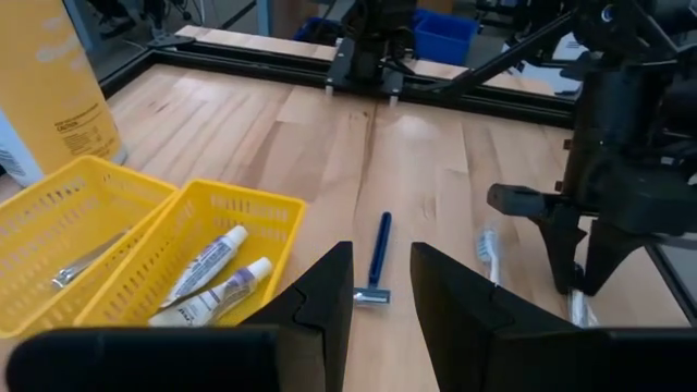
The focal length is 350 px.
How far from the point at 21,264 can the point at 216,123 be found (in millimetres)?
270

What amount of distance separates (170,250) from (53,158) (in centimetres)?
16.7

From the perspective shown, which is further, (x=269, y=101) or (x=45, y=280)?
(x=269, y=101)

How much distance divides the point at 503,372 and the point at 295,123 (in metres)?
0.49

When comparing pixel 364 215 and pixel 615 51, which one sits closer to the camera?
pixel 615 51

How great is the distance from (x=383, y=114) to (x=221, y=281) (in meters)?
0.36

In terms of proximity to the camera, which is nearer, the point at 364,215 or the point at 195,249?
the point at 195,249

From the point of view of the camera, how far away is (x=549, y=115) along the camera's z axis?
0.57 m

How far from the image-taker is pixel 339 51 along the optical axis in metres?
0.65

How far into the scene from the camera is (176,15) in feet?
9.54

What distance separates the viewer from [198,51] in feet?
2.05

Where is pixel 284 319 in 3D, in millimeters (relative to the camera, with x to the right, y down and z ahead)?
(-12, 21, 62)

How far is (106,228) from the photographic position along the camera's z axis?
34.3 cm

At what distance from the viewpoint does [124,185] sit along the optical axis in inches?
13.16

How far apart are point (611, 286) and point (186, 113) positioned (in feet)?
1.84

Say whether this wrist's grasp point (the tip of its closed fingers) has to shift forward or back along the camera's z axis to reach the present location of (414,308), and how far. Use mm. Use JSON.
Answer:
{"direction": "forward", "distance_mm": 206}

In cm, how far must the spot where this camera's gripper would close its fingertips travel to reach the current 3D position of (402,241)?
26.6

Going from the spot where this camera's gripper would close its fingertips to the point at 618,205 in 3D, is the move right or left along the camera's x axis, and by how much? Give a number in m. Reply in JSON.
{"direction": "right", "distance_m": 0.193}

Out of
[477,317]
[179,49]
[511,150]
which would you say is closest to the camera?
[477,317]

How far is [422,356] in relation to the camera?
285mm

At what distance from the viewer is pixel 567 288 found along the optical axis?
0.34 metres

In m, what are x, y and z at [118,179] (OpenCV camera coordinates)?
(-0.221, -0.019, 0.332)

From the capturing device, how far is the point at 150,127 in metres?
0.47

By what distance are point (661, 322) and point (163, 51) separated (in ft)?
2.52

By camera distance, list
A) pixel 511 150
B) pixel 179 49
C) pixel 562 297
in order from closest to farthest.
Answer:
pixel 562 297
pixel 511 150
pixel 179 49

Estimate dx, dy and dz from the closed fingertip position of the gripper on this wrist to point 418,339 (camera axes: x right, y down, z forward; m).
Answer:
(0.047, 0.099, 0.186)

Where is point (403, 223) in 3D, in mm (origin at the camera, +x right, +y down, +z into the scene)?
(57, 27, 389)
